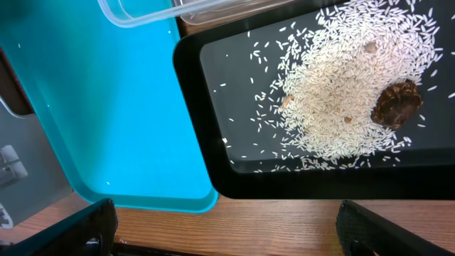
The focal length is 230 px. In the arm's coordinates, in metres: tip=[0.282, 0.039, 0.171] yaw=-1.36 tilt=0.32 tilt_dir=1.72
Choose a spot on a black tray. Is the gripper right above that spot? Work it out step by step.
Black tray: at (419, 180)
Spot straight below the gripper: (278, 98)
Gap right in the image ≈ 0.142 m
Gap up in the image ≈ -0.064 m
Image right, in the arm's axes = (cos(yaw), sin(yaw)) = (cos(-1.36), sin(-1.36)) = (0.209, -0.978)
Image up, in the arm's axes = (-sin(yaw), cos(yaw)) = (0.978, 0.209)
Move = gap right · image right + gap up · image up = 0.142 · (0.209, -0.978) + (-0.064) · (0.978, 0.209) = (-0.033, -0.152) m
Target = tip + move = (0.282, 0.039) + (-0.033, -0.152) = (0.249, -0.113) m
Length of the move = √((-0.033)² + (-0.152)²) = 0.156 m
Lined up (within 0.02 m)? 0.156 ≥ 0.02, so no
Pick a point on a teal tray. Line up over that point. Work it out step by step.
Teal tray: at (94, 70)
Spot straight below the gripper: (278, 98)
Gap right in the image ≈ -0.258 m
Gap up in the image ≈ 0.015 m
Image right, in the arm's axes = (cos(yaw), sin(yaw)) = (cos(-1.36), sin(-1.36)) = (0.209, -0.978)
Image up, in the arm's axes = (-sin(yaw), cos(yaw)) = (0.978, 0.209)
Move = gap right · image right + gap up · image up = -0.258 · (0.209, -0.978) + 0.015 · (0.978, 0.209) = (-0.039, 0.255) m
Target = tip + move = (0.282, 0.039) + (-0.039, 0.255) = (0.243, 0.294) m
Length of the move = √((-0.039)² + 0.255²) = 0.258 m
Lined up already (within 0.02 m)? 0.258 ≥ 0.02, so no
